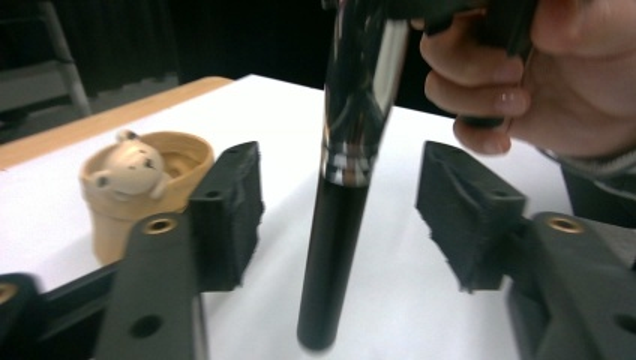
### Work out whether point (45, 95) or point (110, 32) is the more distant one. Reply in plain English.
Looks like point (110, 32).

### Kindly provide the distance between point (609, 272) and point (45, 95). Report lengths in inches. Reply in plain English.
It's about 75.9 in.

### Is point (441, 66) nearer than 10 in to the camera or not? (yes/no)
yes

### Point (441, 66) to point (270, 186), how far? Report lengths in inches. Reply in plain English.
About 7.9 in.

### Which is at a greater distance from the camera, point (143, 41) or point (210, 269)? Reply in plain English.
Point (143, 41) is the more distant one.

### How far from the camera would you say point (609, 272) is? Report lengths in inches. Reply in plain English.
2.4 in.

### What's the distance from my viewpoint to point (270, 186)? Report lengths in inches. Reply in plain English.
The camera is 12.7 in from point (270, 186).

